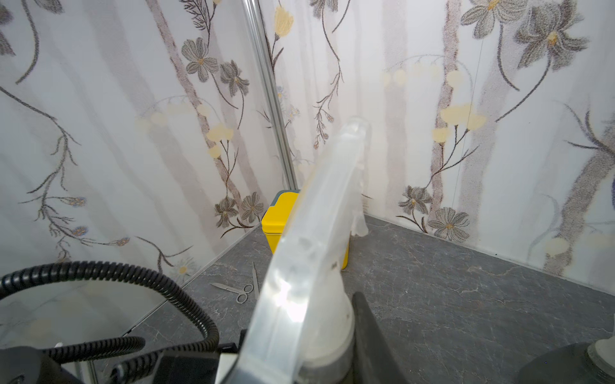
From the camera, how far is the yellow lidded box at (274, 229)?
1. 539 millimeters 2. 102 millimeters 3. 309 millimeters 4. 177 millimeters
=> 1
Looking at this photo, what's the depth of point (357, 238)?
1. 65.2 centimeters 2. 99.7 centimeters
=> 1
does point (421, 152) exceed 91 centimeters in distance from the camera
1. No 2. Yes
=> 1
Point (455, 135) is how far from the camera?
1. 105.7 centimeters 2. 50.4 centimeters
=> 2
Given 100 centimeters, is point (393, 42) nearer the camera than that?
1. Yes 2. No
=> 1
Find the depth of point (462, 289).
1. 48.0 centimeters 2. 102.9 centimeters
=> 1
